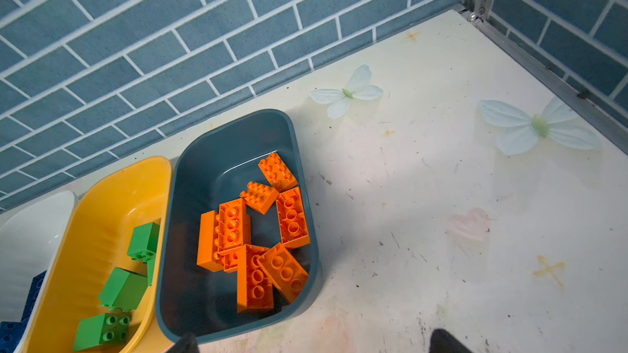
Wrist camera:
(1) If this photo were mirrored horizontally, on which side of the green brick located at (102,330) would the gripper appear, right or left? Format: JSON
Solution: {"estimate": "left"}
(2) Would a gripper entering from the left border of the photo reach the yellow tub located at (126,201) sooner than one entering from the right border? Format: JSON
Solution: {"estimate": "yes"}
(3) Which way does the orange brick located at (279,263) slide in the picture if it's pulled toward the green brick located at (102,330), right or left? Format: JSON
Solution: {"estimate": "left"}
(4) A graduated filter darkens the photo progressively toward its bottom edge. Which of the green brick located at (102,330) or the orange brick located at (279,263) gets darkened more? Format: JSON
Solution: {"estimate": "the green brick"}
